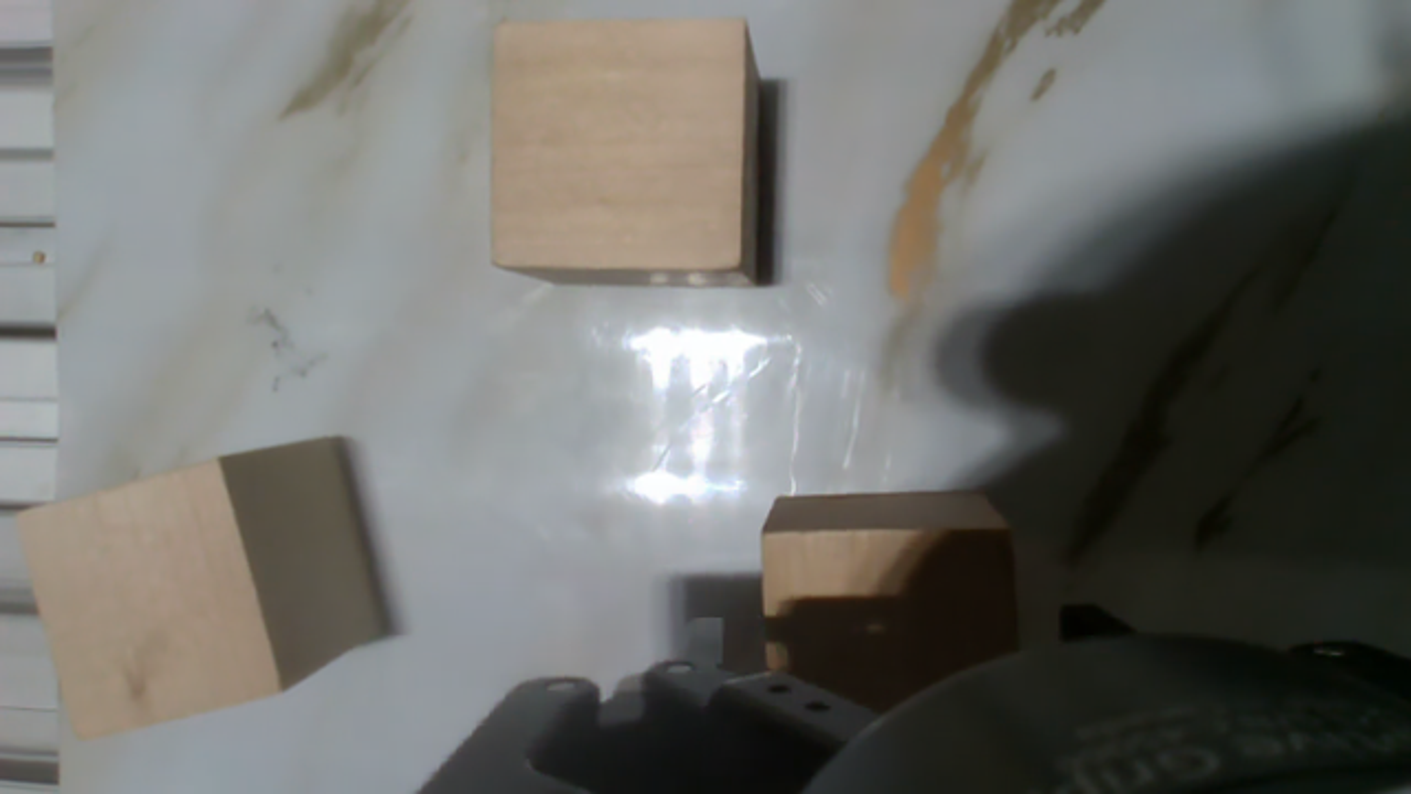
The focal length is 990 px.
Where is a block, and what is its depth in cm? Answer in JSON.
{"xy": [208, 594], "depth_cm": 20.4}
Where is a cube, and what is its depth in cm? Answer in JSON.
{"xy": [889, 563], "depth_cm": 19.1}
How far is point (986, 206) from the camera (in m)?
0.234
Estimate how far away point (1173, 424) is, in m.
0.232
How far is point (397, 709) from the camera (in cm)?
25.3
